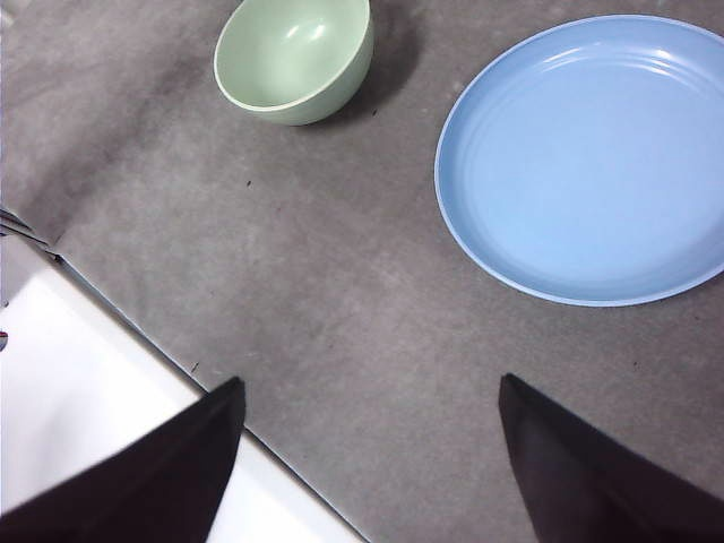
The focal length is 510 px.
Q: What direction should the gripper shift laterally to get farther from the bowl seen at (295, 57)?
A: right
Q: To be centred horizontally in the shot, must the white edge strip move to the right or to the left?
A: right
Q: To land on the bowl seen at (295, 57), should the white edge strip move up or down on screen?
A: up
